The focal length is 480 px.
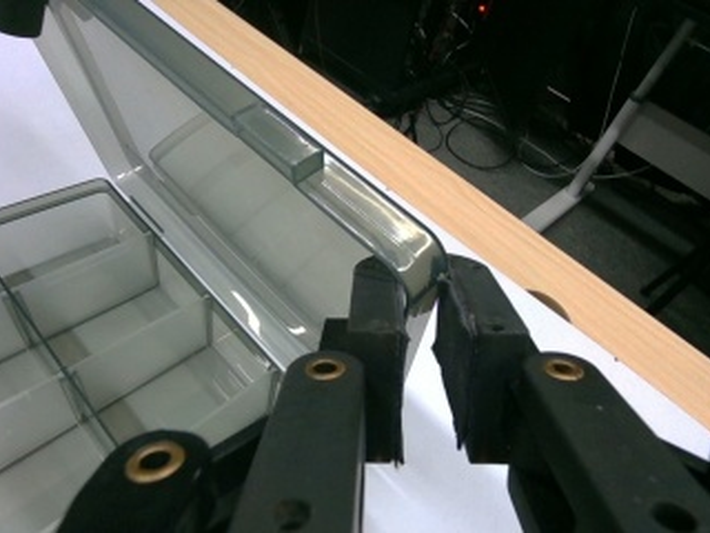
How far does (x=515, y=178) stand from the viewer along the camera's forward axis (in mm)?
1624

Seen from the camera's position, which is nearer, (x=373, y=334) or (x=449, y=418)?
(x=373, y=334)

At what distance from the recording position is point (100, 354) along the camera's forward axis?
196mm

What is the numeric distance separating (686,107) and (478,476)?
5.369 feet

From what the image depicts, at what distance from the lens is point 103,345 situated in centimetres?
24.3

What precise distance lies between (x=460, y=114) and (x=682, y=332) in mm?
1061

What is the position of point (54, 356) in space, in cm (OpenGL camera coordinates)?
(-11.7, -3.5, -19.1)

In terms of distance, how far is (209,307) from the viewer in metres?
0.23

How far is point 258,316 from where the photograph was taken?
0.22 meters

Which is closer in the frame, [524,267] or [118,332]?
[118,332]

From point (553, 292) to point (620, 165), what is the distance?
1.53m

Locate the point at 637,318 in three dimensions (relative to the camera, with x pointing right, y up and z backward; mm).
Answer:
(225, -42, -373)

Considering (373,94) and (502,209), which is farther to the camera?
(373,94)

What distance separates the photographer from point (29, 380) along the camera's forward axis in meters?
0.22

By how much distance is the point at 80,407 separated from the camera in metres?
0.21

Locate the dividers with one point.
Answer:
[43,323]

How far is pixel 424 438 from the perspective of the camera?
244 mm

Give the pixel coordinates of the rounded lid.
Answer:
(242, 187)

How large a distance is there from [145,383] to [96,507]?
0.20m
